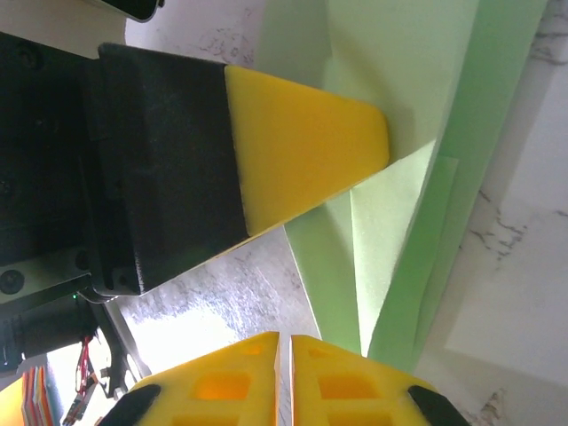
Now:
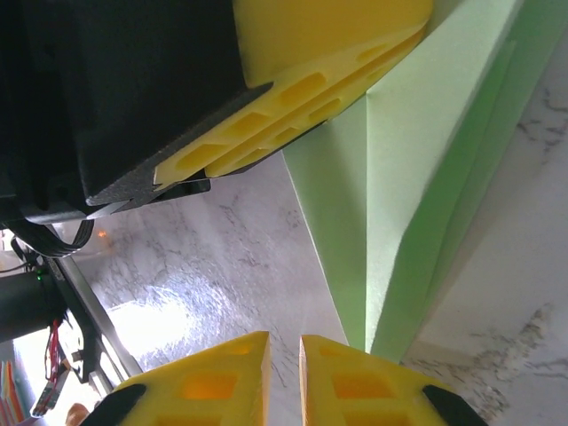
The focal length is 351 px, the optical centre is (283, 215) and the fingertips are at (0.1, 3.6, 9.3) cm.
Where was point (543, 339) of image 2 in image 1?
[499, 419]
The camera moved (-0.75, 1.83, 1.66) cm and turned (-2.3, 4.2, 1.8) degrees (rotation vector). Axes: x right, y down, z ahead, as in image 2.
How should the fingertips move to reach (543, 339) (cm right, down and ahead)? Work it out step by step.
Same point in image 1: (499, 419)
Lens distortion: small
Corrected for the turn = (499, 419) rotated by (2.3, -4.2, -1.8) degrees = (467, 387)
Disparity in x = 467 − 543 = -76 px
Pixels from centre = 467 − 283 = 184 px
Depth = (focal length × move right − pixels from centre × move ahead) / disparity = (351 × (-0.75) − 184 × 1.66) / (-76) = (-263.25 − 305.44) / (-76) = -568.69 / (-76) = 7.5 cm
Right of the camera = (x − centre x) × depth / focal length = (543 − 283) × 7.5 / 351 = 5.6 cm
Down from the camera = (y − centre y) × depth / focal length = (339 − 215) × 7.5 / 351 = 2.6 cm
From the fingertips = (right, down, depth) − fingertips = (5.6, 2.6, 7.5) − (0.1, 3.6, 9.3) = (5.5, -1.0, -1.8) cm
Would closing now pinch that exact spot? no
